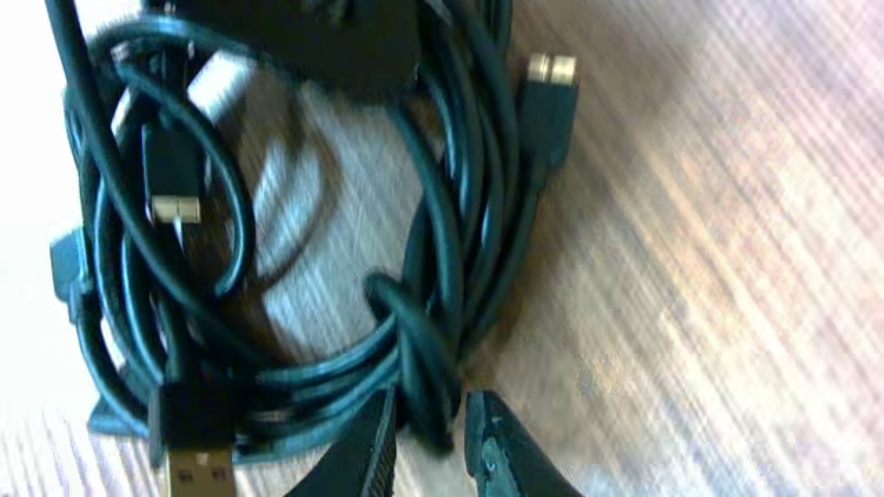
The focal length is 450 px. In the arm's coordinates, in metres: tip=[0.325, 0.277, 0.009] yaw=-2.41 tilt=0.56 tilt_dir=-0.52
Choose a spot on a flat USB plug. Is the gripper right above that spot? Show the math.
Flat USB plug: pixel (195, 463)
Going straight down, the gripper lands at: (443, 402)
Offset right in the image ≈ -0.059 m
Offset up in the image ≈ -0.016 m
Image right, in the arm's axes = (cos(yaw), sin(yaw)) = (cos(-2.41), sin(-2.41)) = (-0.744, -0.668)
Image up, in the arm's axes = (-sin(yaw), cos(yaw)) = (0.668, -0.744)
Move = offset right × image right + offset up × image up = -0.059 × (-0.744, -0.668) + (-0.016) × (0.668, -0.744) = (0.033, 0.051) m
New position = tip + move = (0.325, 0.277) + (0.033, 0.051) = (0.358, 0.328) m
Distance to move = √(0.033² + 0.051²) = 0.061 m
Lined up (within 0.02 m)? 0.061 ≥ 0.02, so no
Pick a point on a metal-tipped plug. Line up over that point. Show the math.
Metal-tipped plug: pixel (551, 69)
Going straight down, the gripper lands at: (443, 402)
Offset right in the image ≈ 0.026 m
Offset up in the image ≈ 0.081 m
Image right, in the arm's axes = (cos(yaw), sin(yaw)) = (cos(-2.41), sin(-2.41)) = (-0.744, -0.668)
Image up, in the arm's axes = (-sin(yaw), cos(yaw)) = (0.668, -0.744)
Move = offset right × image right + offset up × image up = 0.026 × (-0.744, -0.668) + 0.081 × (0.668, -0.744) = (0.035, -0.078) m
New position = tip + move = (0.325, 0.277) + (0.035, -0.078) = (0.360, 0.199) m
Distance to move = √(0.035² + (-0.078)²) = 0.085 m
Lined up already (within 0.02 m)? 0.085 ≥ 0.02, so no
